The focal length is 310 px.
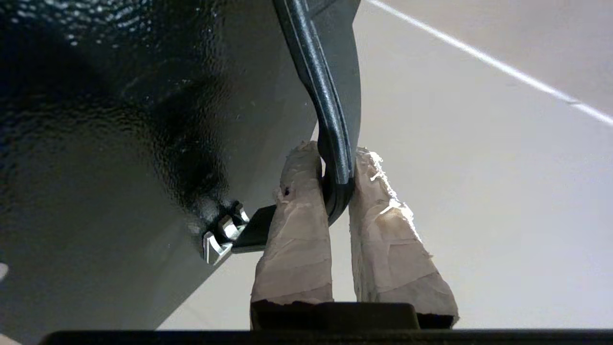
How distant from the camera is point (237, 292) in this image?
0.433m

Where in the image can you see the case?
[119,120]

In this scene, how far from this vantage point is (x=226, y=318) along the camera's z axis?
43.4 cm
